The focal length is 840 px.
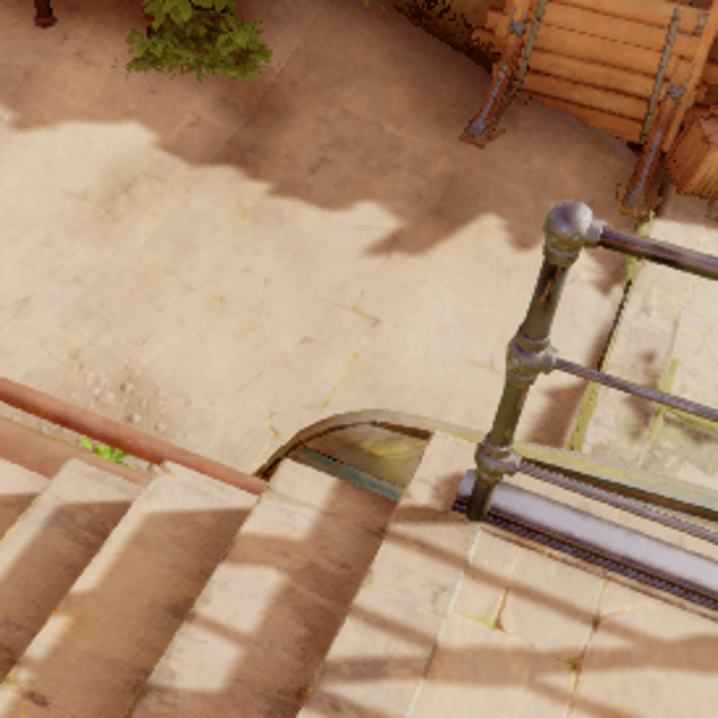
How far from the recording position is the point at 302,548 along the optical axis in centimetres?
246

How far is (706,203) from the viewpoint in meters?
9.65

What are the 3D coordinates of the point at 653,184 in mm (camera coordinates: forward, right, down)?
(9503, 3251, -1891)

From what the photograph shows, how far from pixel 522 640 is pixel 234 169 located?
717 cm

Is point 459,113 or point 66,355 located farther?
point 459,113

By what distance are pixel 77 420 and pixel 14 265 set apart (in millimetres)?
2829

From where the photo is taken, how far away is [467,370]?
24.2ft

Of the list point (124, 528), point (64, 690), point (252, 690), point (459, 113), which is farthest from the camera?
point (459, 113)

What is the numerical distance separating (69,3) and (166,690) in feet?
29.9

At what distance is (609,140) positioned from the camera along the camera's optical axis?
32.9 feet

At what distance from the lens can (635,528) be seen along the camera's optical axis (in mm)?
2400

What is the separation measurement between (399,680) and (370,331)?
554cm

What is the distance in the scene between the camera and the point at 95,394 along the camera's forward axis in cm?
670

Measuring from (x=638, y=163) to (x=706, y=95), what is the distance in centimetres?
110

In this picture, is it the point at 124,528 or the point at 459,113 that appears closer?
the point at 124,528

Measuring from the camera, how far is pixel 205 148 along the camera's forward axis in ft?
28.6

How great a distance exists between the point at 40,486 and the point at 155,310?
4000 mm

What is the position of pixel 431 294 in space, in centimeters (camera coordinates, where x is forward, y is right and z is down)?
(787, 66, -57)

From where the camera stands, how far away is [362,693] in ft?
6.58

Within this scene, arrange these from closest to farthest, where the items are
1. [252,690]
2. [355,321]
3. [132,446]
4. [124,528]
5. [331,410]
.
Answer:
[252,690], [124,528], [132,446], [331,410], [355,321]

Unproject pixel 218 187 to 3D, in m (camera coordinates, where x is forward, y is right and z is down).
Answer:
(8.41, -1.40, -1.67)

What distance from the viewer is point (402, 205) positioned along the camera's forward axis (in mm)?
8639

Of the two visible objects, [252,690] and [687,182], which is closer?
[252,690]
